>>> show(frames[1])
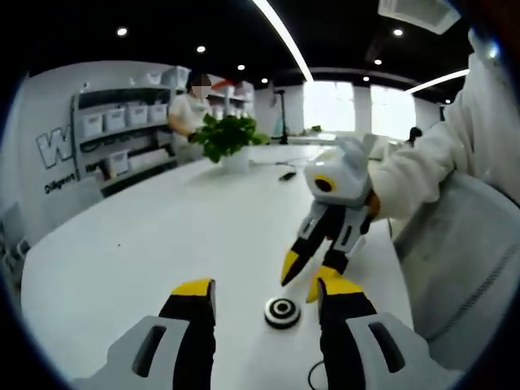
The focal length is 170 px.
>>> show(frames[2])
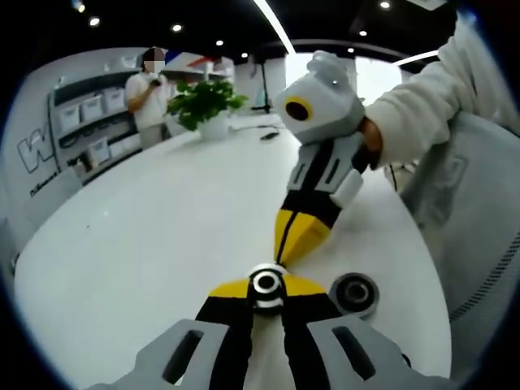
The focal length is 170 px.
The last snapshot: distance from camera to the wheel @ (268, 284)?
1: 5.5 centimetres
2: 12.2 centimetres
2
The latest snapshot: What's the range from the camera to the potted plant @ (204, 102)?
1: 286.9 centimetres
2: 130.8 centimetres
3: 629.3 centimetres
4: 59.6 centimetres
4
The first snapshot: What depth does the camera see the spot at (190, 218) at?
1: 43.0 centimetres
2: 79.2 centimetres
1
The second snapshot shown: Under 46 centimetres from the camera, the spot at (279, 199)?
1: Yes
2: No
1
